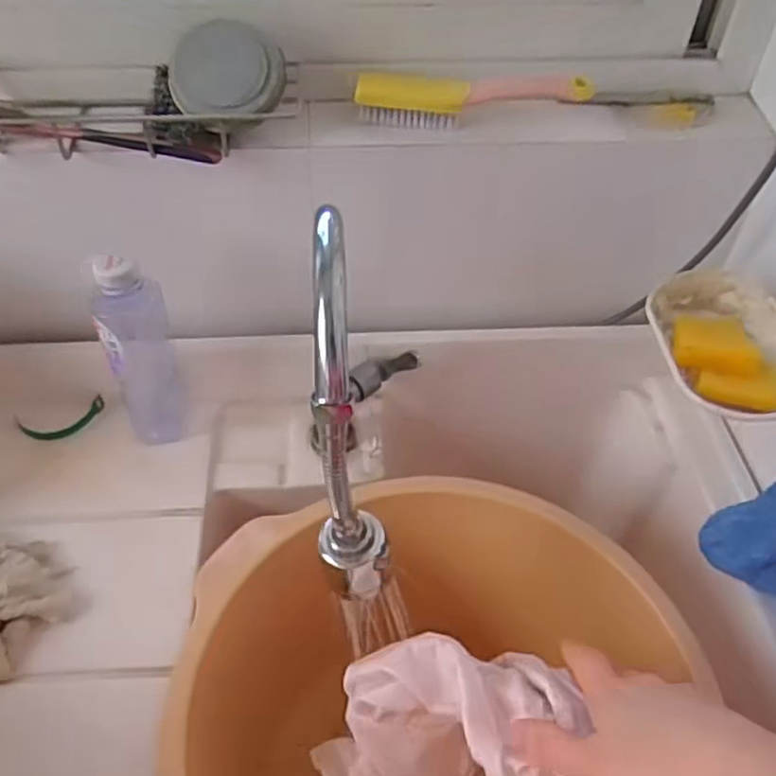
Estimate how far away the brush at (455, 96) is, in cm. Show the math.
Edge pixels: (353, 96), (590, 100)
Real size across the view: about 18.5 cm
Size in the image = sqrt((590 - 353)^2 + (100 - 96)^2) = 237 px
Focal length: about 730 px
Distance = focal length * real size / size in the image = 730 * 18.5 / 237 = 57.0 cm
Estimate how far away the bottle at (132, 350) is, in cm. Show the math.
Edge pixels: (116, 256), (158, 443)
Real size across the view: about 15.9 cm
Size in the image = sqrt((158 - 116)^2 + (443 - 256)^2) = 192 px
Distance = focal length * real size / size in the image = 730 * 15.9 / 192 = 60.5 cm
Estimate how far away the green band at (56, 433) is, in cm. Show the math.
Edge pixels: (18, 428), (104, 402)
Real size across the view: about 8.3 cm
Size in the image = sqrt((104 - 18)^2 + (428 - 402)^2) = 90 px
Distance = focal length * real size / size in the image = 730 * 8.3 / 90 = 67.3 cm
